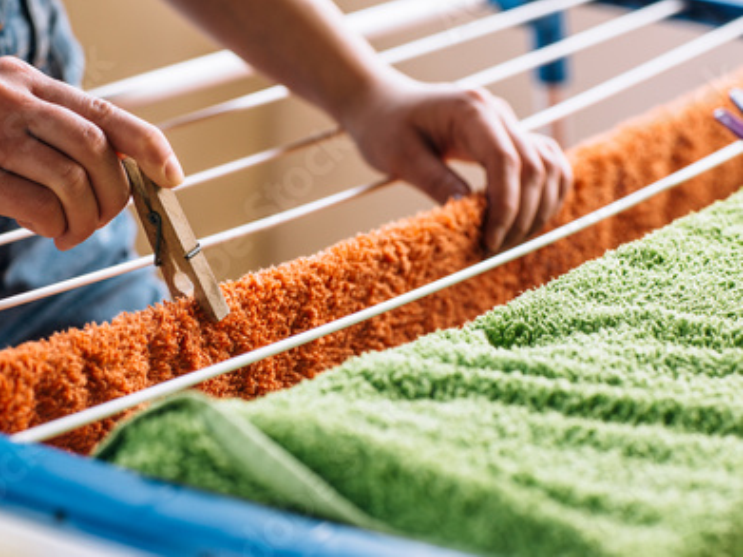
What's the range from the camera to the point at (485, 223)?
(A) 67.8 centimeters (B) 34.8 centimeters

(A)

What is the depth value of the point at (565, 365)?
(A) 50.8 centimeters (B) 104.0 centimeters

(A)

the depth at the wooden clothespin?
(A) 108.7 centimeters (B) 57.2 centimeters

(B)

